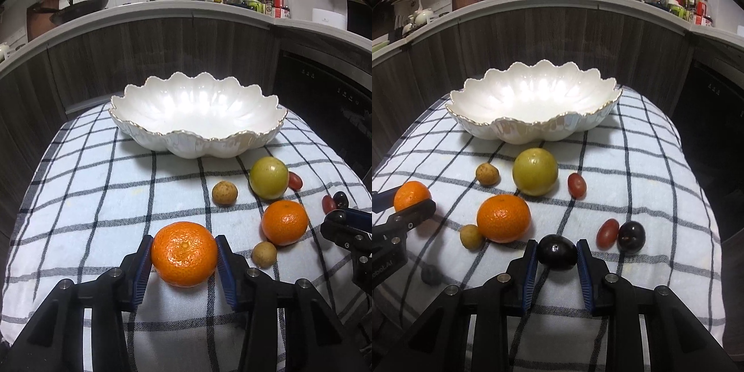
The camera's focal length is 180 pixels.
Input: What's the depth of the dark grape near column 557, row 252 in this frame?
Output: 10.5 cm
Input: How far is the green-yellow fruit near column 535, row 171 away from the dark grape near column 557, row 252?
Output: 8.1 cm
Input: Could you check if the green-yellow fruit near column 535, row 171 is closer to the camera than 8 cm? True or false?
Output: false
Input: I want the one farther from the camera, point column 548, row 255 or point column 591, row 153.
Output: point column 591, row 153
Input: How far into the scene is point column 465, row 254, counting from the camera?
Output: 14.1 cm
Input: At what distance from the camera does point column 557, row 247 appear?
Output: 10.7 cm
